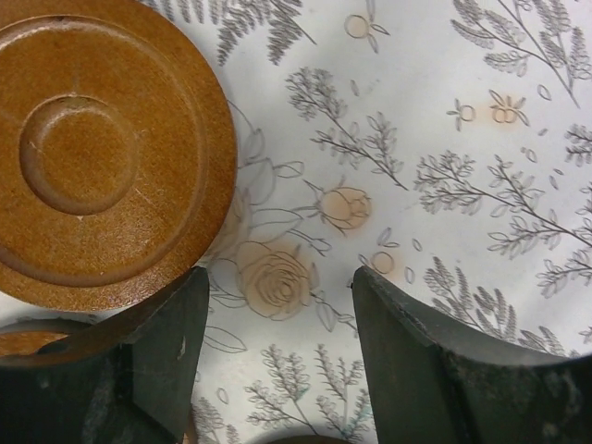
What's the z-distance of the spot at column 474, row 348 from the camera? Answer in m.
0.074 metres
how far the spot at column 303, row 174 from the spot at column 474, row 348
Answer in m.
0.091 metres
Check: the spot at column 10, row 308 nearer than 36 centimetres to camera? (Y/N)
Y
